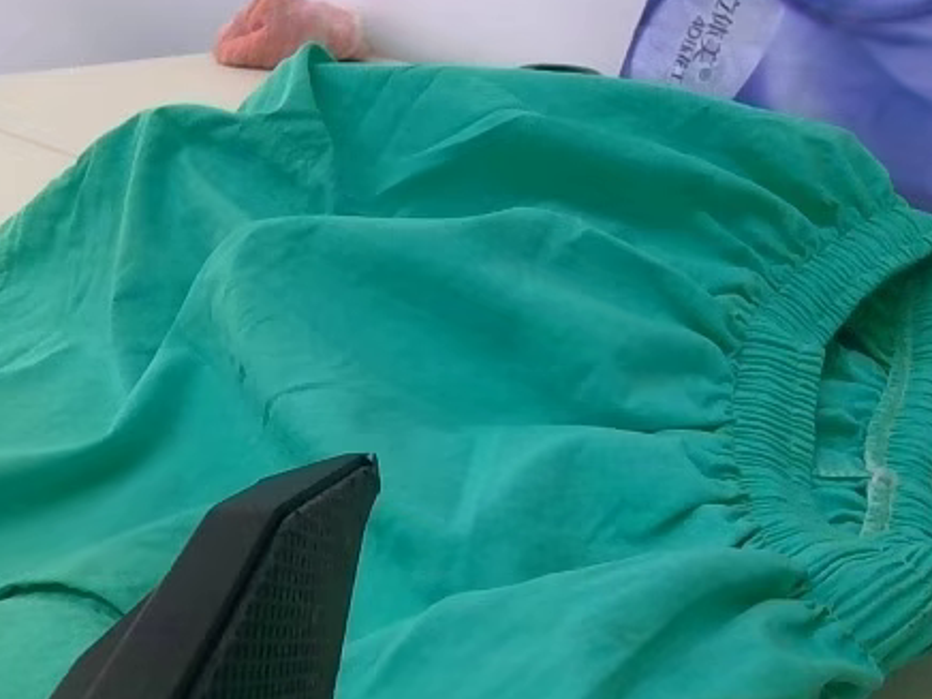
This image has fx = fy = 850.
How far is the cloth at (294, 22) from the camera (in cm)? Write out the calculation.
Physical span ~ 11.7 cm
Edge pixels: (223, 30), (355, 17)
Span in the image = sqrt((355 - 223)**2 + (30 - 17)**2) = 133 px
Distance from the camera = focal length * physical span / span in the image = 850 * 11.7 / 133 = 74.8 cm
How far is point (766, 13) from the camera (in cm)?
46.1
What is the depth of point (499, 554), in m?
0.192
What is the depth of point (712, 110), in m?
0.314
